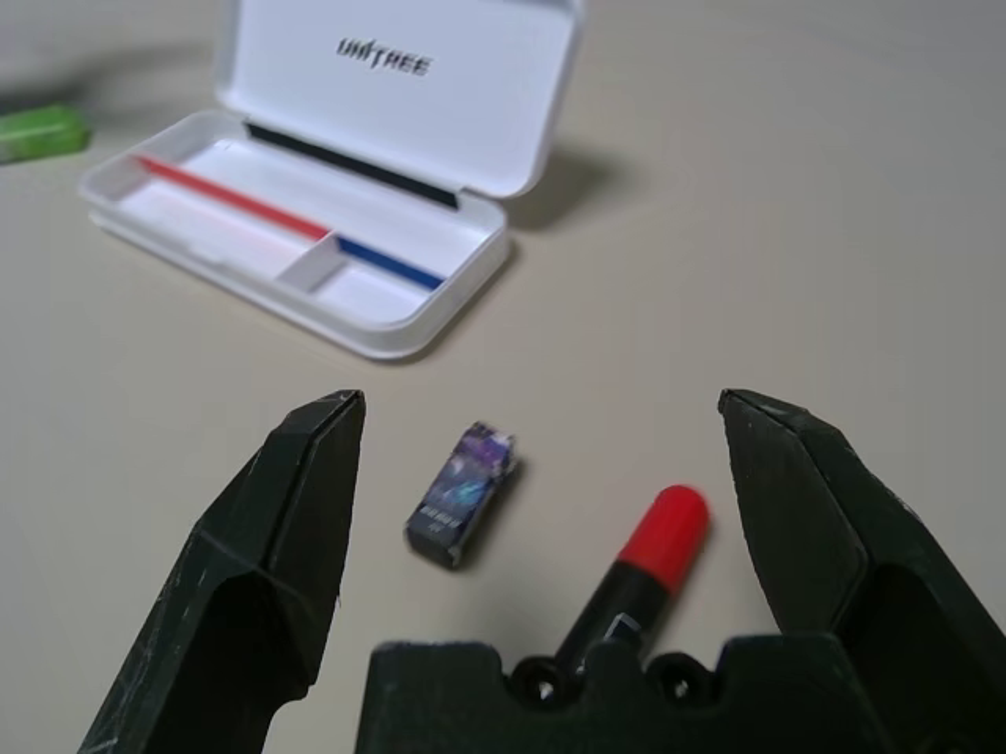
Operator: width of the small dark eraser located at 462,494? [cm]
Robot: 1.6 centimeters
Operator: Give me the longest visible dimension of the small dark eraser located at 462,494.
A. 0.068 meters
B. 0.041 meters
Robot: B
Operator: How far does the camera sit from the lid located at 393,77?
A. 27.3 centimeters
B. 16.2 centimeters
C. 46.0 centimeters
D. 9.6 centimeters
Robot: A
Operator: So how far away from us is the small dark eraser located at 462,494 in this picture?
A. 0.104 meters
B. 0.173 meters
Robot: B
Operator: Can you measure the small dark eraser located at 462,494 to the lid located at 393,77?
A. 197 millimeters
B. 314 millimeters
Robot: A
